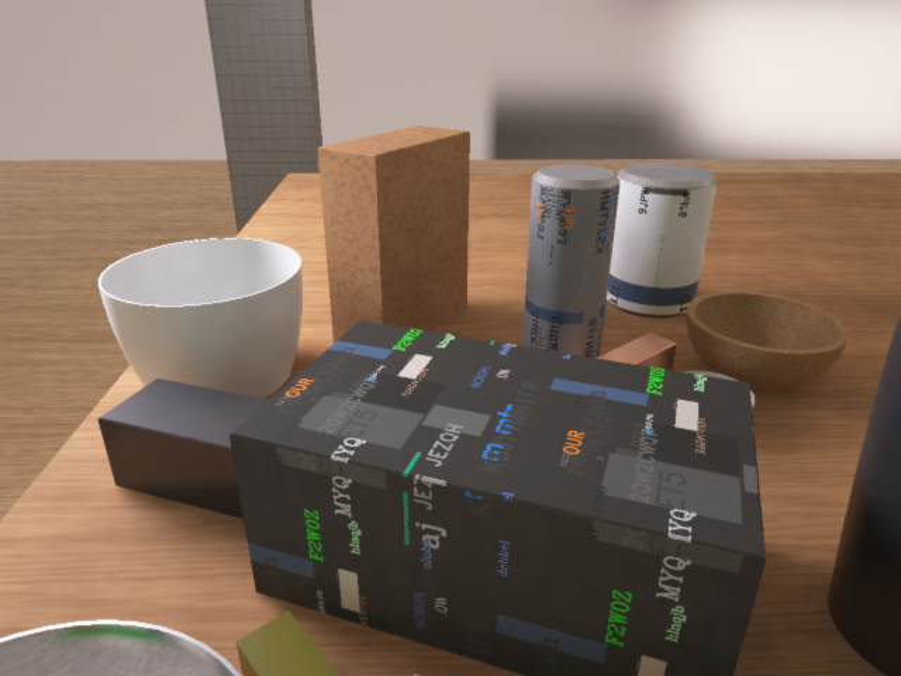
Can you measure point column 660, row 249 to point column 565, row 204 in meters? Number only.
0.151
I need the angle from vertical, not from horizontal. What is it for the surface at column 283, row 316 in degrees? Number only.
5
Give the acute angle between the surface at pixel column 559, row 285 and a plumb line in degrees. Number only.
0
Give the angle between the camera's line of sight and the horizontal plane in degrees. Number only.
26
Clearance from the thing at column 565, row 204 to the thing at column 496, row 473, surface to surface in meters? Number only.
0.110
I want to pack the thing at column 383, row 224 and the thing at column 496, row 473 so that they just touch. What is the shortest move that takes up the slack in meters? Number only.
0.106
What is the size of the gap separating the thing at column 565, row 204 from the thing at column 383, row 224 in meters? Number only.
0.078
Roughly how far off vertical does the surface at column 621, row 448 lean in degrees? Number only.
90
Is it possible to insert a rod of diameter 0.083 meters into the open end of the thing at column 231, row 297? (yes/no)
yes
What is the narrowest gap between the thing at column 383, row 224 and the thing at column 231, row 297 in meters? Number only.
0.023
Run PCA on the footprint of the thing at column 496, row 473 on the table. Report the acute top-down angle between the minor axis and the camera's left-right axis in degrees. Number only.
71
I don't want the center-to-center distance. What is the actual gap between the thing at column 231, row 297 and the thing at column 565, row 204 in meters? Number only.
0.145
